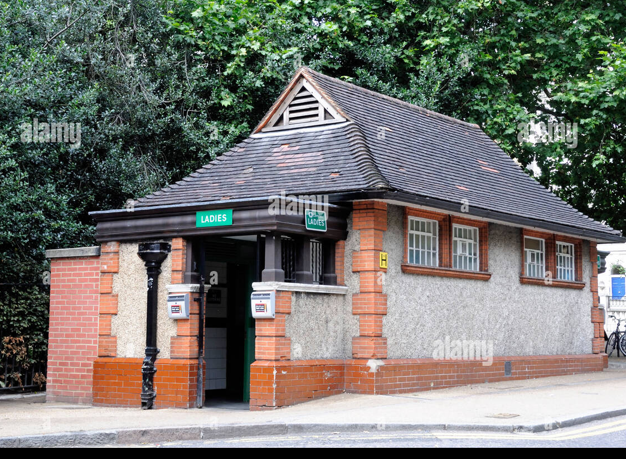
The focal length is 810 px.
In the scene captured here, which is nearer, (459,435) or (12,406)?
(459,435)

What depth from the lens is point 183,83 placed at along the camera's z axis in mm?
21704

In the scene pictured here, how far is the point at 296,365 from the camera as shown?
12670mm

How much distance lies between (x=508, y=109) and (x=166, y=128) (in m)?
9.60

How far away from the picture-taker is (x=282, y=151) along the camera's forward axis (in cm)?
1595

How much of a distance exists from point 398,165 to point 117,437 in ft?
25.9

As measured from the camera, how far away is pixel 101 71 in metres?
20.2

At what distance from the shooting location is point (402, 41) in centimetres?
2479

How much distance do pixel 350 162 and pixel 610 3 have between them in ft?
42.8

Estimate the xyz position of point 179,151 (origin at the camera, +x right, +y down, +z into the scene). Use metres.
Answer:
(-3.60, -2.08, 21.82)

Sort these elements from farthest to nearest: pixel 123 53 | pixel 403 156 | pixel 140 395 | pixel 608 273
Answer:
pixel 608 273 > pixel 123 53 > pixel 403 156 > pixel 140 395

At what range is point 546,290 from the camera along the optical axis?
18.6 meters

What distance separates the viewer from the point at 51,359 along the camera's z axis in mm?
14891

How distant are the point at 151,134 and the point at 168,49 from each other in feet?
7.70

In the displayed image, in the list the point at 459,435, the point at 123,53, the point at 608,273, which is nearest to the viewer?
the point at 459,435

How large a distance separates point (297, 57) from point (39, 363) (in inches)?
424

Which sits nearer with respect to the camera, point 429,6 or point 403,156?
point 403,156

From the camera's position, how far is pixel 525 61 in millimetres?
23805

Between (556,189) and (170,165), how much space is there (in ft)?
41.0

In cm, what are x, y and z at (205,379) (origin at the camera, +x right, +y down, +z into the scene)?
(-201, 281, 1520)

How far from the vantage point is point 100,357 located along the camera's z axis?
1408 centimetres

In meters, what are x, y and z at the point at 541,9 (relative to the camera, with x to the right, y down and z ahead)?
(6.83, -6.58, 24.46)

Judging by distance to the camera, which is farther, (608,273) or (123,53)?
(608,273)
